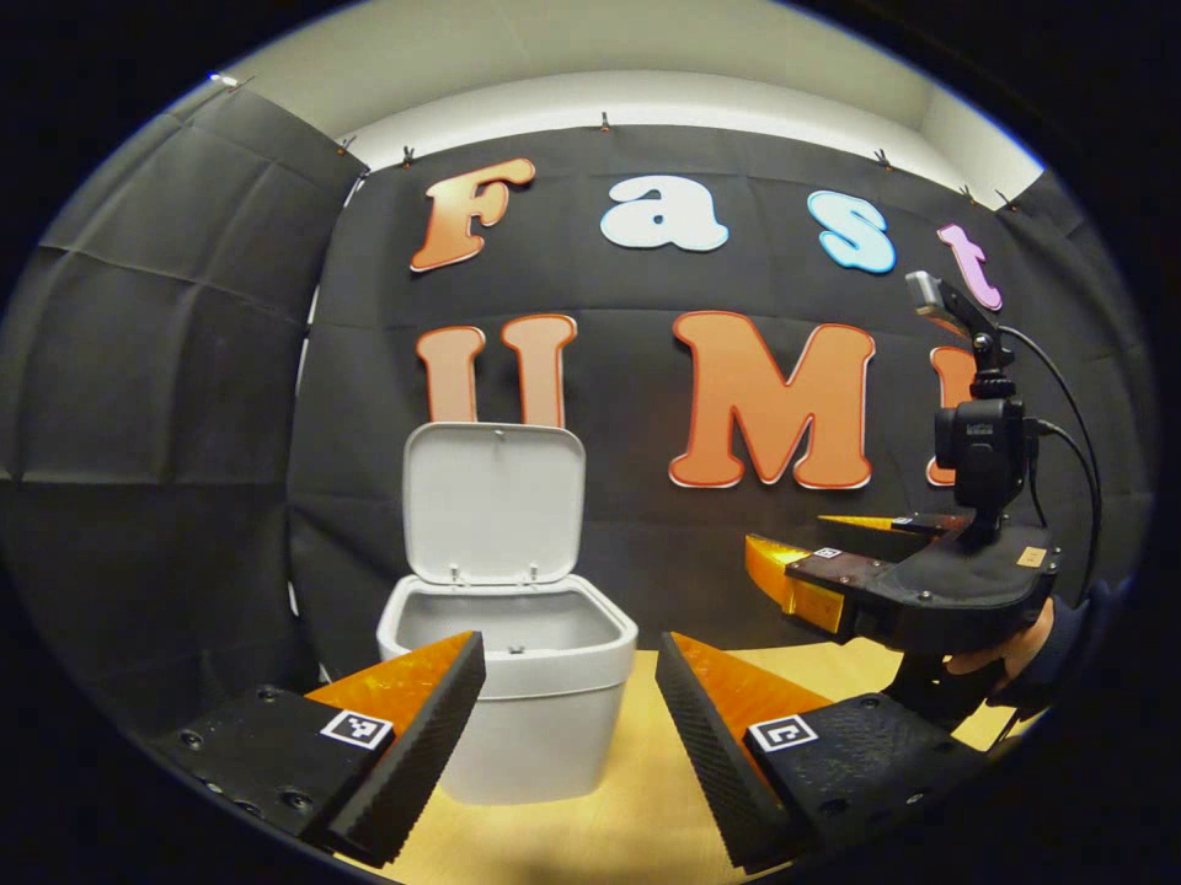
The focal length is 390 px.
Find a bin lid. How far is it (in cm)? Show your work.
Position in the image: (496, 475)
Edges: (404, 501), (582, 506)
Size in the image = sqrt((582 - 404)^2 + (506 - 501)^2) = 178 px
True size ≈ 20.9 cm
Depth = focal length * true size / size in the image = 390 * 20.9 / 178 = 45.8 cm
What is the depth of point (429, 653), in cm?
12.1
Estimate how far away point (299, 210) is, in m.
0.60
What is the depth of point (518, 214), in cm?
70.3
